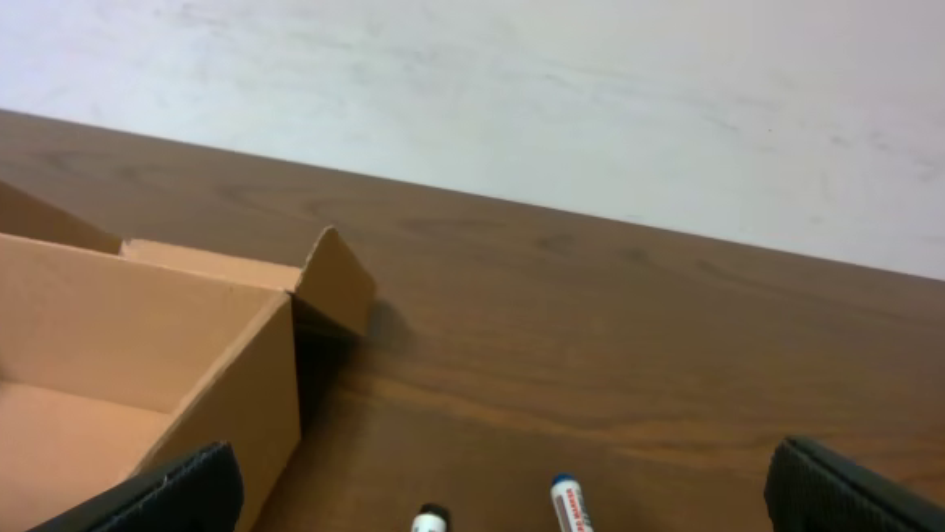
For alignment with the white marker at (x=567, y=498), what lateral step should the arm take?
0.039 meters right.
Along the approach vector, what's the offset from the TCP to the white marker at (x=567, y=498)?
About 0.125 meters.
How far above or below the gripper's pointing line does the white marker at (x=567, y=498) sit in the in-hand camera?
Go 0.135 meters down.
